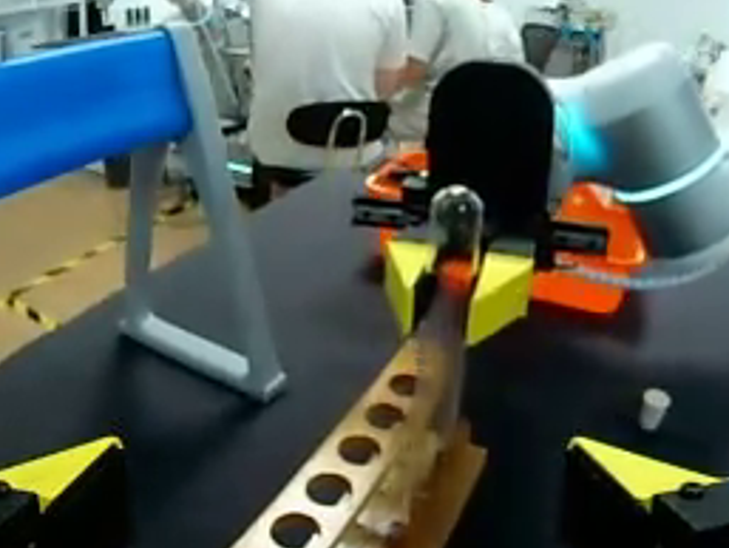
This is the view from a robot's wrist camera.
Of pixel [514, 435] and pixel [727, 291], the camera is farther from pixel [727, 291].
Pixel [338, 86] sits 63.1 inches from the camera.
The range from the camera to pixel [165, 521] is 13.4 inches.
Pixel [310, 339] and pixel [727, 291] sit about 19.3 inches from each other.
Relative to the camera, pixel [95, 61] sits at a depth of 12.0 inches.
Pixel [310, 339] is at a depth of 20.9 inches.
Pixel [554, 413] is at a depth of 17.7 inches.
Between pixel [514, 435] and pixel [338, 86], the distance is 53.0 inches.
